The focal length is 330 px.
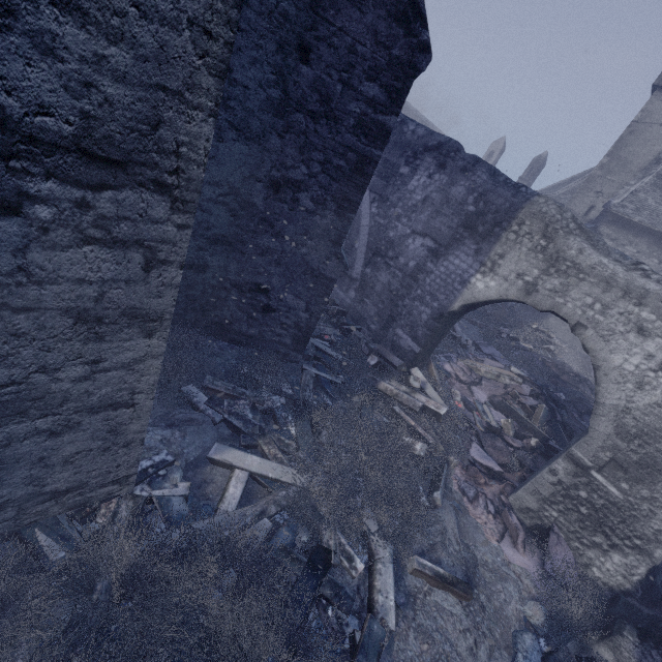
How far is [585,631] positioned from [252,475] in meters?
4.72

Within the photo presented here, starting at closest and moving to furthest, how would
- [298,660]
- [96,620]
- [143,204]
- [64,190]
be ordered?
[64,190] < [143,204] < [96,620] < [298,660]

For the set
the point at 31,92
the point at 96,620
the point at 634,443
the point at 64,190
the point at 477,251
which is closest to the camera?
the point at 31,92

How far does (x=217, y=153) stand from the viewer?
410 centimetres

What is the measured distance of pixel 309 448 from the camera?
15.0 feet

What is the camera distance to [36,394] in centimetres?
200

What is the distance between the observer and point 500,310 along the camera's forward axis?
17375 millimetres

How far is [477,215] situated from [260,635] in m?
6.44

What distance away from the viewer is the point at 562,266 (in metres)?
5.10

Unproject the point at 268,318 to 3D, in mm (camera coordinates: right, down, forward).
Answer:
(-1091, -225, 5770)

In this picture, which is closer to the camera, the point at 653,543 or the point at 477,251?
the point at 653,543

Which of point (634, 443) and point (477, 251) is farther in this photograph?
point (477, 251)

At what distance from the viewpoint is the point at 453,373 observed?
8.93m

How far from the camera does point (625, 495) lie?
4.52 m

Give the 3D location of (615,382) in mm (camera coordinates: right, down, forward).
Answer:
(3958, 711, 4598)

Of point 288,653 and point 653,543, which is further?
point 653,543

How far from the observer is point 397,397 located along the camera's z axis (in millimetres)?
6195

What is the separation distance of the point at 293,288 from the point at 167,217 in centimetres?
369

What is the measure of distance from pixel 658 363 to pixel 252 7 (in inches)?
251

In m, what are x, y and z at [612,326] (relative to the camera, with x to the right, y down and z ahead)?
(3.95, -0.07, 4.64)

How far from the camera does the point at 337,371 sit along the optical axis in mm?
6527

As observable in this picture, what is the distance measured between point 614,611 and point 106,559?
587cm

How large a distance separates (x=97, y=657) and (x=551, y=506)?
5.82m
